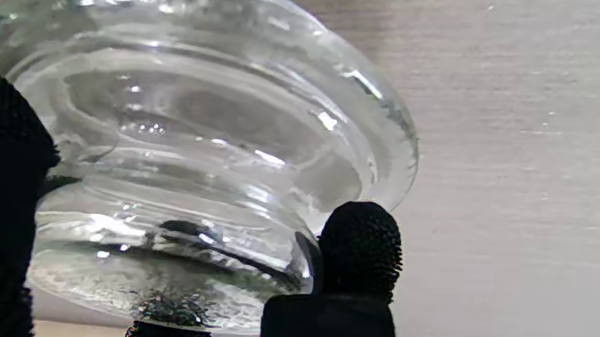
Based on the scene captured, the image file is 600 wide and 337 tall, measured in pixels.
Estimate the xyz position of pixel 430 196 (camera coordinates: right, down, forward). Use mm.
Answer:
(43, 10, 175)

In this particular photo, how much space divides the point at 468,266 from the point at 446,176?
0.270 feet

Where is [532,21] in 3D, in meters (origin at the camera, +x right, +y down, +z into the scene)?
(0.045, -0.028, 0.109)

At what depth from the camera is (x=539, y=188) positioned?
0.166 meters

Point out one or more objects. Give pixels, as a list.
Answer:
- lid (193,136)

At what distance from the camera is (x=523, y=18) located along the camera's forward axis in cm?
10.8

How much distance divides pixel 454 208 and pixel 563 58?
0.074 metres

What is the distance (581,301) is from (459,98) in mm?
182

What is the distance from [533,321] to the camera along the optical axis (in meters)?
0.293

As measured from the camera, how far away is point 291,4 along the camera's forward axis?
0.326 feet

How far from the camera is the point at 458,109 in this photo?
0.134 meters

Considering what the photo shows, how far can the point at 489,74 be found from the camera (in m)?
0.123

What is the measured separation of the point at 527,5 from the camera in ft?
0.346

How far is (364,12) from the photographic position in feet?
0.354

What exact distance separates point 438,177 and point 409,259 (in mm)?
74
